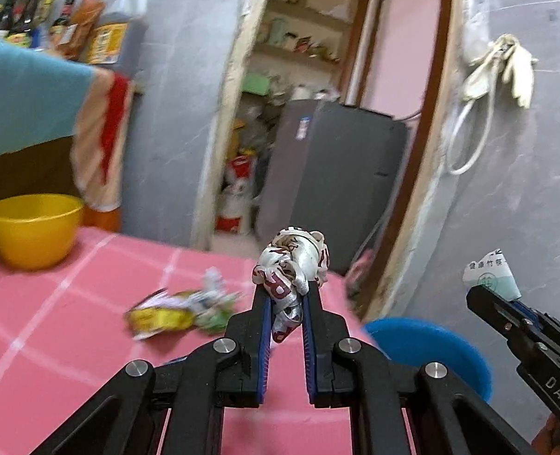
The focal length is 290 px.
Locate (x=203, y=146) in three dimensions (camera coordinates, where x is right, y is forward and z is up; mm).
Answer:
(-203, 714, 213)

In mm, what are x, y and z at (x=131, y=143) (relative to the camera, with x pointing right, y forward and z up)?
(-397, 660, 221)

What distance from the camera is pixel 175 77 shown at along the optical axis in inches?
24.54

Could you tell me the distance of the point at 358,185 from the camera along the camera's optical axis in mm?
1260

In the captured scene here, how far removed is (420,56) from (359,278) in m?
1.184

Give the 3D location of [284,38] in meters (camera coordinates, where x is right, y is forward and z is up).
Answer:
(0.030, 1.727, 1.356)

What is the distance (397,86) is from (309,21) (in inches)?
37.80

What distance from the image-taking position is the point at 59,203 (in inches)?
12.19

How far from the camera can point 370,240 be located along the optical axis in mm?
1346

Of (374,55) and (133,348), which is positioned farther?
(374,55)

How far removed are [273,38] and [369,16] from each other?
2.518 feet

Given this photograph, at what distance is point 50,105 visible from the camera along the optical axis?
9.90 inches

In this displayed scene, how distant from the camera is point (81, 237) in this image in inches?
13.29

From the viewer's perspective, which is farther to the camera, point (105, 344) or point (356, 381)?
point (105, 344)

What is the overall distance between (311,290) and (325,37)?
226.7cm

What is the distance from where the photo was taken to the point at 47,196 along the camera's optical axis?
303 mm

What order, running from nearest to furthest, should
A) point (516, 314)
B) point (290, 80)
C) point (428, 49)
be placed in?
point (516, 314) < point (428, 49) < point (290, 80)

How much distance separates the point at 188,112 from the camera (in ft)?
2.193

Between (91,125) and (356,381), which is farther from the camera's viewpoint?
(91,125)

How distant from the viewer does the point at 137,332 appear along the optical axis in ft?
0.749

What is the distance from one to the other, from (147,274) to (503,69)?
1.062 metres

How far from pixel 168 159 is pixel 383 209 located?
1031 mm

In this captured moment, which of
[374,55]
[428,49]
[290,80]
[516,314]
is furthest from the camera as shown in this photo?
[290,80]
